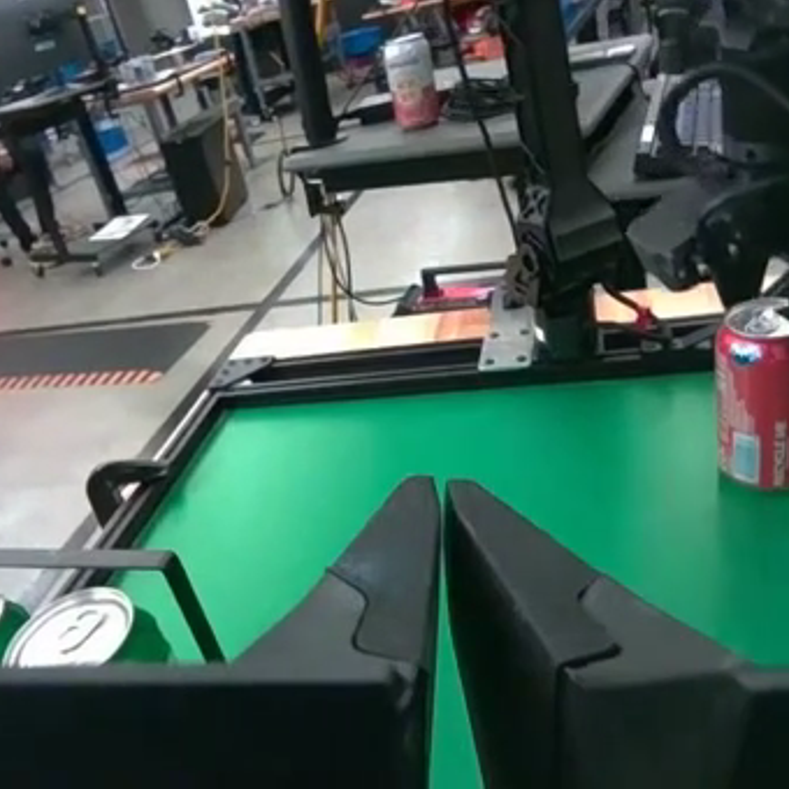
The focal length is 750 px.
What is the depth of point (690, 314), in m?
0.723
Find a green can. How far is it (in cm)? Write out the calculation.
Location: (89, 630)
Endpoints: (20, 629), (157, 624)
Span in pixels = sqrt((157 - 20)^2 + (629 - 624)^2) = 137 px
Actual span: about 5.7 cm
Distance = focal length * actual span / span in pixels = 750 * 5.7 / 137 = 31.2 cm
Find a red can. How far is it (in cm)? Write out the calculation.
Location: (769, 407)
Endpoints: (768, 298), (768, 488)
Span in pixels = 488 - 298 = 190 px
Actual span: about 12.8 cm
Distance = focal length * actual span / span in pixels = 750 * 12.8 / 190 = 50.5 cm
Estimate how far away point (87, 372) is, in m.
3.067
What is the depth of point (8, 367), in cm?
327.2
